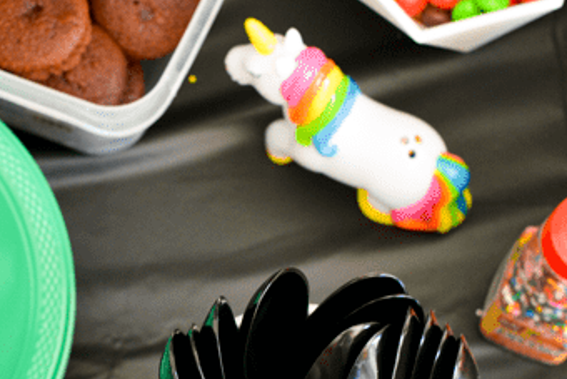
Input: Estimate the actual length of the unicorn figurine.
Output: 10.5 centimeters
